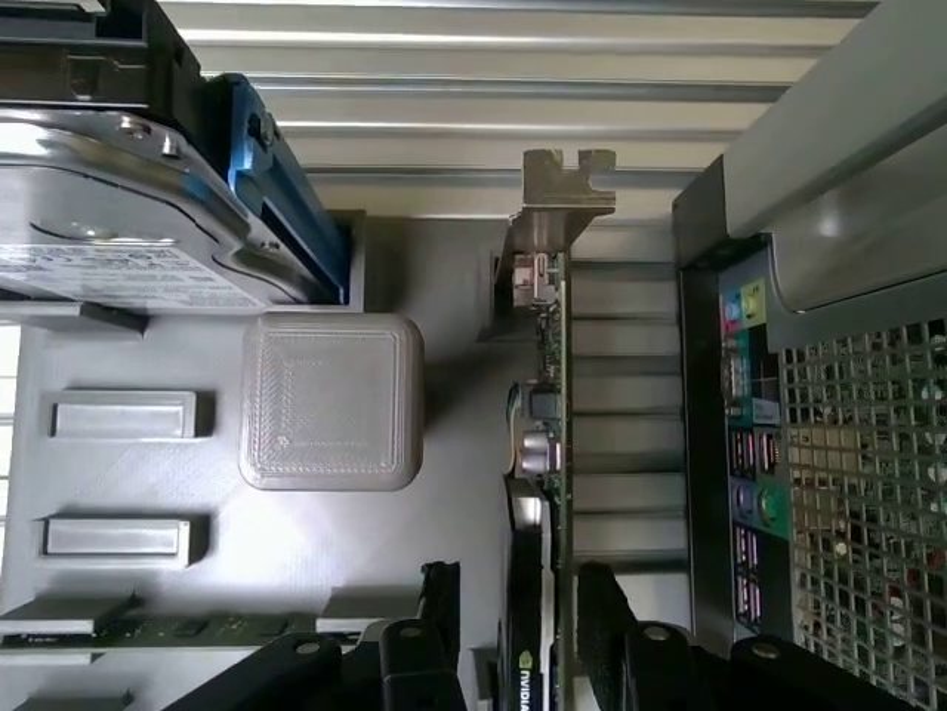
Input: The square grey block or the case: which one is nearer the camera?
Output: square grey block
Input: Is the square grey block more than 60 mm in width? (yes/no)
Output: no
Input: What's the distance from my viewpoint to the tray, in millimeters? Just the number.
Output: 229
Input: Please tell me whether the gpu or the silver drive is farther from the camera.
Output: gpu
